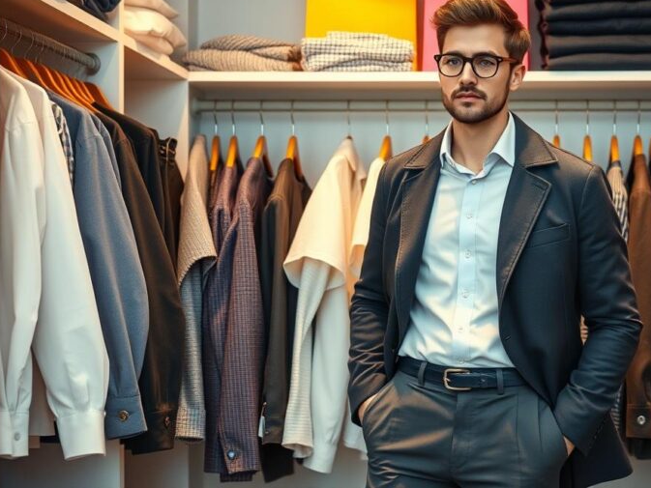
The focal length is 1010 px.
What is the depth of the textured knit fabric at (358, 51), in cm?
326.2
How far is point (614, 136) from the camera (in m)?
3.336
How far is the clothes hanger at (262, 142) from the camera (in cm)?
334.9
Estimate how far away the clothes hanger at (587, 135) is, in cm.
335.9
